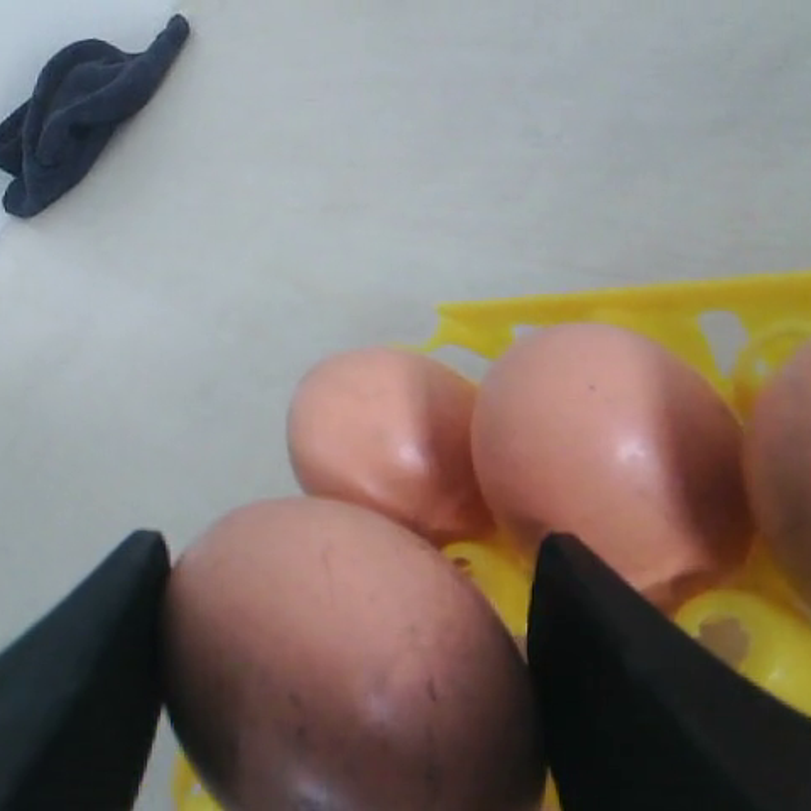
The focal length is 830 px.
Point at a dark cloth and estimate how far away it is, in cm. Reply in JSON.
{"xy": [76, 110], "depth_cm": 63.4}
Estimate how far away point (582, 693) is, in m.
0.078
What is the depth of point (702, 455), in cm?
12.9
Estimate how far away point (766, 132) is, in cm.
23.0
